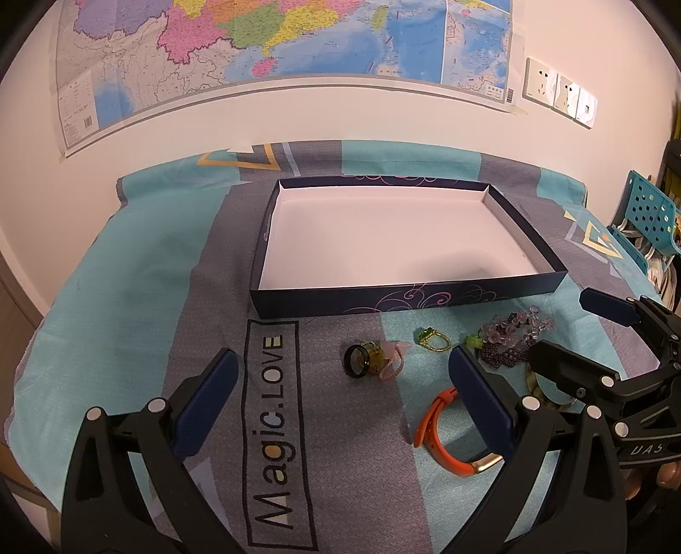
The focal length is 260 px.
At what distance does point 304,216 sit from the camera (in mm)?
289

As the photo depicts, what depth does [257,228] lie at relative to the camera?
0.273 metres

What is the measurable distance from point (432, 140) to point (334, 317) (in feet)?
1.193

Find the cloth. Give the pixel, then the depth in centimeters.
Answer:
(272,425), 13.5 centimeters

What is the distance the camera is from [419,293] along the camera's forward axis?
18.6 cm

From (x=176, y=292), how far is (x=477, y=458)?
271mm

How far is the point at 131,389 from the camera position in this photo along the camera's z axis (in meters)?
0.136

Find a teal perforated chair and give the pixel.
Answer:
[651, 213]

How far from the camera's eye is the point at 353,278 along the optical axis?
0.224 metres

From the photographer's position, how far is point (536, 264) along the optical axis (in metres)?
0.240

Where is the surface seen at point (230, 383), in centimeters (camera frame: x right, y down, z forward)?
(-4.6, 4.4, 9.3)

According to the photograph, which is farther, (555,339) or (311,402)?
(555,339)

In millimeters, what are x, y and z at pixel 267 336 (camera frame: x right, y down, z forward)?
(-55, 45, 182)

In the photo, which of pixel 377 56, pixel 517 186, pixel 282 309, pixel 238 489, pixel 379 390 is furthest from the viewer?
pixel 517 186

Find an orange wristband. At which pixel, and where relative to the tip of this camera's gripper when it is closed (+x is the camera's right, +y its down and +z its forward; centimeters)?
(434,446), offset (5.3, 6.4, -0.9)

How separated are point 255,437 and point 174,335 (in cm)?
10.7

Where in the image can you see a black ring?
(357, 359)

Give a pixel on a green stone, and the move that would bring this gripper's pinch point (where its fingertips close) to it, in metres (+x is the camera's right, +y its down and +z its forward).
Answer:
(434, 339), offset (0.069, 0.013, 0.052)

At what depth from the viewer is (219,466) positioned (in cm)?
11.1

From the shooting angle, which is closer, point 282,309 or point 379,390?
point 379,390

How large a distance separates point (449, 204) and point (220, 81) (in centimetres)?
39.1

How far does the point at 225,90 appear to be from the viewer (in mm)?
300

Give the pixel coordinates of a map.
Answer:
(264,43)
